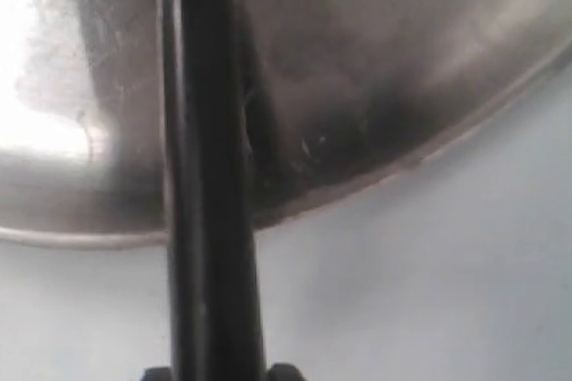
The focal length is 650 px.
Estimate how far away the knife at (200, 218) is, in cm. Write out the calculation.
Real size ≈ 1.3 cm
Endpoints: (169, 220), (249, 217)
Size in the image = √((249 - 169)² + (220 - 217)²) = 80 px
Depth = focal length · real size / size in the image = 650 · 1.3 / 80 = 10.6 cm
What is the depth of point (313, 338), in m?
0.151
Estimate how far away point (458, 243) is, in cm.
14.5
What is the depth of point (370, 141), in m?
0.133
